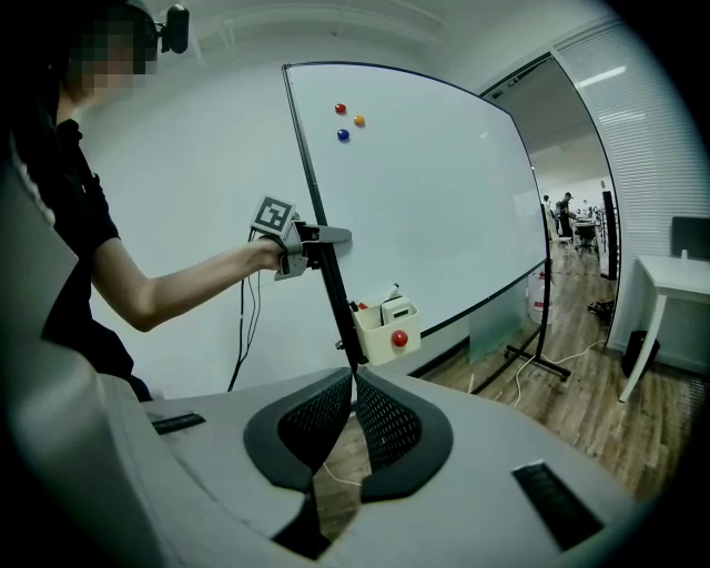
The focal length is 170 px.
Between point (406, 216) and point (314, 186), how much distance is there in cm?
21.2

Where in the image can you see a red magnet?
(341, 109)

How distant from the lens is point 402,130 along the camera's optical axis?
33.5cm

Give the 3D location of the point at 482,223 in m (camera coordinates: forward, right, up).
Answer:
(0.420, 0.380, 0.172)

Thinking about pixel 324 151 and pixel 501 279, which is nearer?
pixel 324 151

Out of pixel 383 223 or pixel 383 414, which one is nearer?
pixel 383 414

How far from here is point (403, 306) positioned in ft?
1.121

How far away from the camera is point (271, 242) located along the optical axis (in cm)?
27.0

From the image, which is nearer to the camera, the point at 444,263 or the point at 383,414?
the point at 383,414

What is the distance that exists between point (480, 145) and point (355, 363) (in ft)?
2.566

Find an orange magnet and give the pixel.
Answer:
(359,120)

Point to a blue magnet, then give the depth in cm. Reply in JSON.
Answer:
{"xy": [343, 134], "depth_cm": 30.6}

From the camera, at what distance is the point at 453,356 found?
1189mm

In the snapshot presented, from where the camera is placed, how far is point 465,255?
0.412 metres

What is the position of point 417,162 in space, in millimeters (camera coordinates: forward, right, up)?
(355, 155, 295)

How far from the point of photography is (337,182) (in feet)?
1.055

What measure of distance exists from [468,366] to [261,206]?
154.2 cm

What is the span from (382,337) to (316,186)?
335 mm

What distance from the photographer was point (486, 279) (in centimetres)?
44.2

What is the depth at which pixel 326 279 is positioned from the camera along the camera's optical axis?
33.6 centimetres
